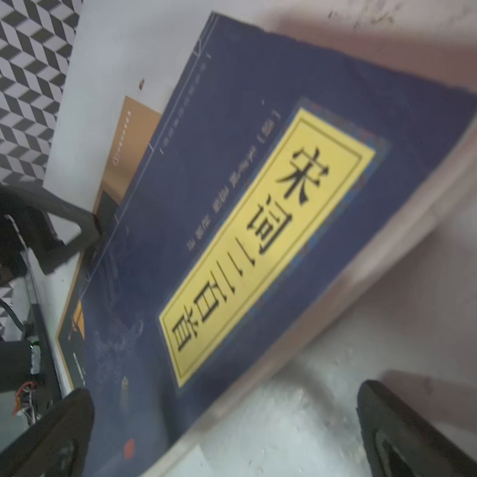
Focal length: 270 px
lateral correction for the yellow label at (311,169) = right
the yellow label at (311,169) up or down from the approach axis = up
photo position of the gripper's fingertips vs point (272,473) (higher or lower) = higher
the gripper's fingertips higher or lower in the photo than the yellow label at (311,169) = lower
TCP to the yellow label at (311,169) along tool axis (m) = 0.015
